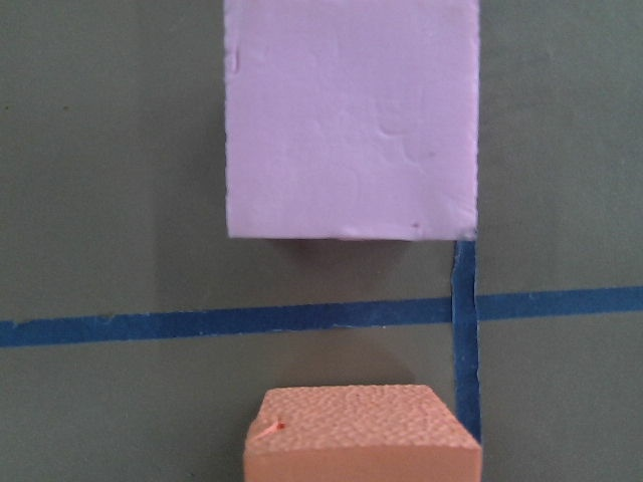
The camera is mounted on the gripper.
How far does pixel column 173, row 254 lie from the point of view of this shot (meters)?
~0.172 meters
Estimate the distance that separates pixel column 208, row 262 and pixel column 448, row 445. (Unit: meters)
~0.102 meters
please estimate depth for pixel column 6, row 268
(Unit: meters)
~0.169 meters
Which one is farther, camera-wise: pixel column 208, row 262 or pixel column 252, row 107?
Pixel column 208, row 262
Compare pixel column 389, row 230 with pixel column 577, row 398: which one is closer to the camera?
Pixel column 389, row 230
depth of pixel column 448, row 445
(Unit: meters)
~0.119 meters
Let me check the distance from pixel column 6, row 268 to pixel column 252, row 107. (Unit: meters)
~0.120 meters
